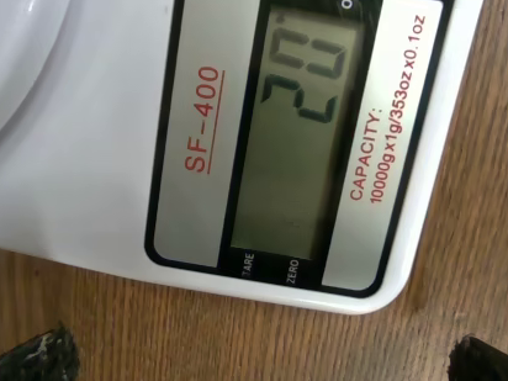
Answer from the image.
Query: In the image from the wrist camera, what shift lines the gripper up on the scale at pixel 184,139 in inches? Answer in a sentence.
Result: Aligning the claw with the scale at pixel 184,139 in the tool frame takes 0.7 in to the left and 1.9 in up.
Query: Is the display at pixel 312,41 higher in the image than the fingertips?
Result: Yes.
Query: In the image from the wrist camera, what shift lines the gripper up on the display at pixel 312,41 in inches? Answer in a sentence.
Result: Aligning the claw with the display at pixel 312,41 in the tool frame takes 0.4 in to the right and 2.7 in up.
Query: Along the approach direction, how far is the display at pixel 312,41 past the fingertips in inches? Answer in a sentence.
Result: The display at pixel 312,41 lies ahead of the gripper tips, along the gripper axis, by 0.8 in.
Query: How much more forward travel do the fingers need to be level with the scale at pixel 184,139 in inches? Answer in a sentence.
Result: The forward distance from the fingertips along the gripper's pointing direction to the scale at pixel 184,139 is 0.6 in.
